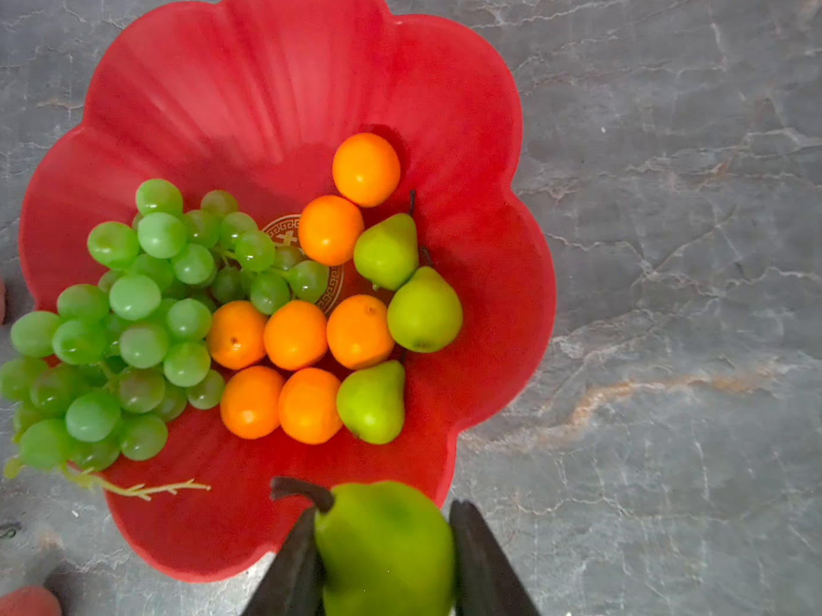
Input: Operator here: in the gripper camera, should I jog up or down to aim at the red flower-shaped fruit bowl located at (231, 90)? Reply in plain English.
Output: Up, toward the red flower-shaped fruit bowl.
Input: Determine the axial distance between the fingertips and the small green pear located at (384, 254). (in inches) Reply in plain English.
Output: Roughly 4.1 in ahead of the tips.
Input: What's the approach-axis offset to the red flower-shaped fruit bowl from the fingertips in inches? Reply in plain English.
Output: I'd say 6.8 in.
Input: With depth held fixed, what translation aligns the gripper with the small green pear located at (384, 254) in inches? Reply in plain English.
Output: Just 0.1 in to the right and 0.9 in up.
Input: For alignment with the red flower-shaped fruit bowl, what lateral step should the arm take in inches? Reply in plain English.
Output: 3.1 in to the left, approximately.
